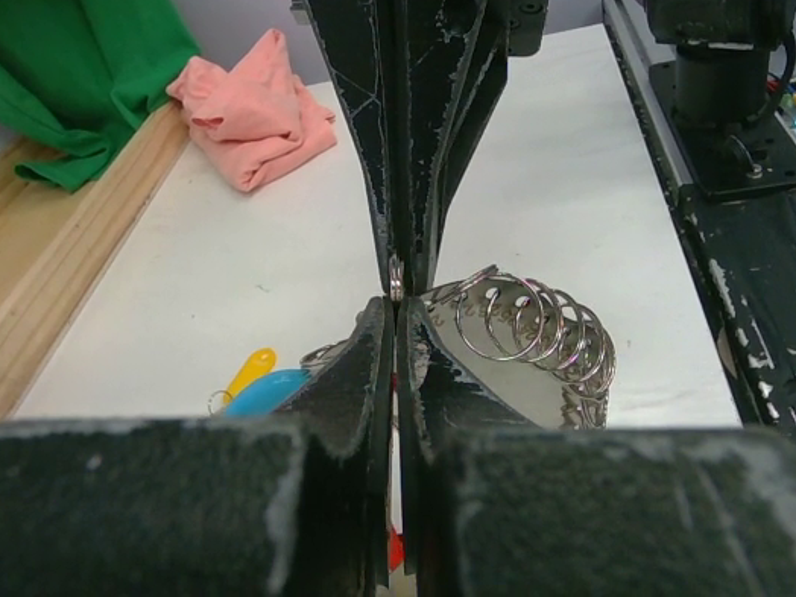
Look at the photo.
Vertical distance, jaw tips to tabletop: 0.182 m
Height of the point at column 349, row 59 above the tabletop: 0.238 m
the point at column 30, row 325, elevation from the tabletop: 0.032 m
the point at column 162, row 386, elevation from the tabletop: 0.000 m
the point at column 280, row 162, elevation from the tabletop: 0.016 m
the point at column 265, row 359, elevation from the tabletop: 0.000 m
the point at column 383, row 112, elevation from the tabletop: 0.225 m
